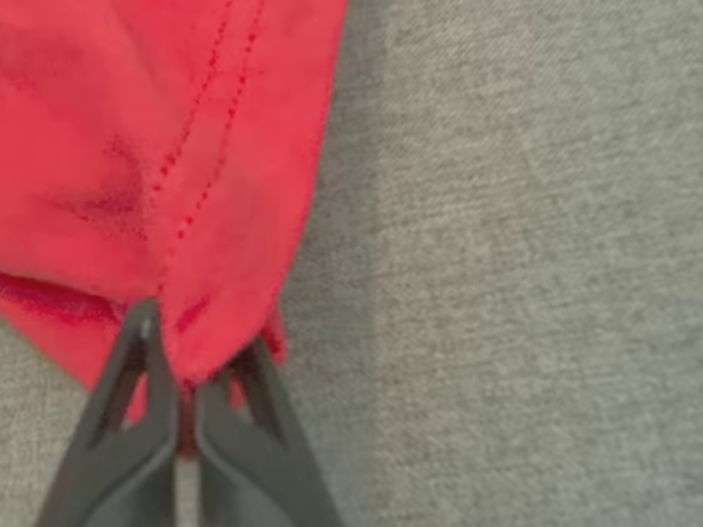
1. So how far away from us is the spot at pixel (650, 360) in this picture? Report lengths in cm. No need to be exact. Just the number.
12
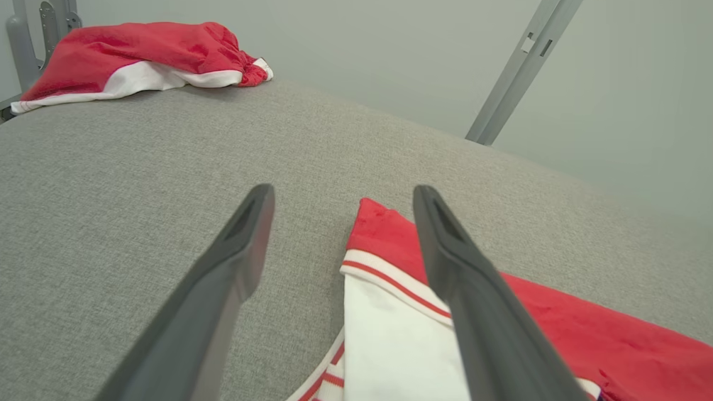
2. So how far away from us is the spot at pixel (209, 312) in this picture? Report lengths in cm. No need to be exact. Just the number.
7
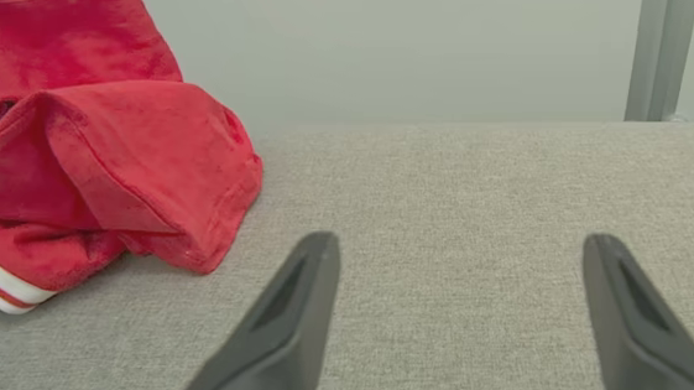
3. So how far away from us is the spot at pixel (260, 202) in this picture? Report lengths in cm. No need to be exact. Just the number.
37
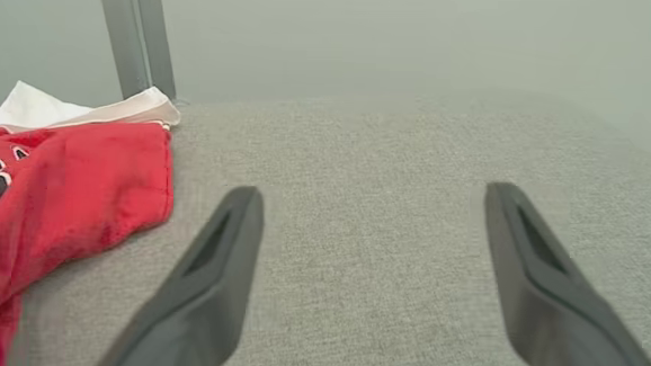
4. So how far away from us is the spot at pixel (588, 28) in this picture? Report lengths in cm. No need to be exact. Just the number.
77
